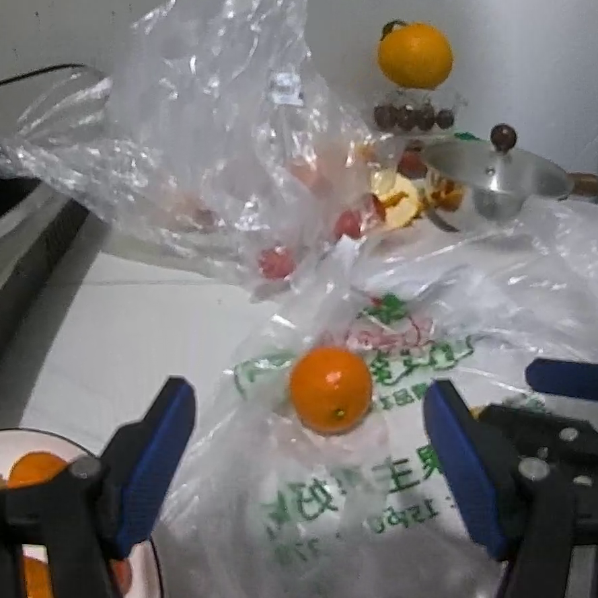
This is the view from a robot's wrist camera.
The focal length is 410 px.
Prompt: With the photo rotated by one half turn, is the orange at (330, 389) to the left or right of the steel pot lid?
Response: Right

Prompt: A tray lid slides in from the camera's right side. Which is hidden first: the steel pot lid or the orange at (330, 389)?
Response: The steel pot lid

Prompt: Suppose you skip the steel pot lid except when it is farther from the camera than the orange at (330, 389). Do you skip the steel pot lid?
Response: No

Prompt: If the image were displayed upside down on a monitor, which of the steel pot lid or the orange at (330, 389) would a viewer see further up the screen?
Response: The orange

